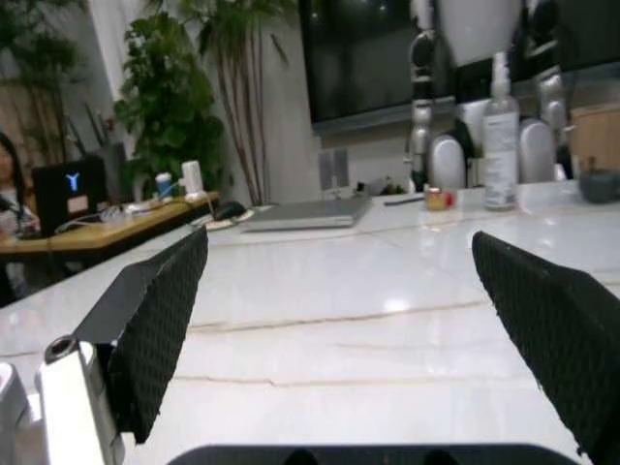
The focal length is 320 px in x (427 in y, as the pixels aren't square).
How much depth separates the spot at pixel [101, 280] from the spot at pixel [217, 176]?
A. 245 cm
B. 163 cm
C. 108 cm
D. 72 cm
A
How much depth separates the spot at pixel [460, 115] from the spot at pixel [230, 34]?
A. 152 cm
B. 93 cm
A
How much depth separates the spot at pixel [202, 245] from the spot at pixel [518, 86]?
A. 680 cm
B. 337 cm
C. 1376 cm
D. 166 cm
D
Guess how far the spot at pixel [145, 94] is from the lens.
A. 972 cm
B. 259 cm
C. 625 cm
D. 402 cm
B
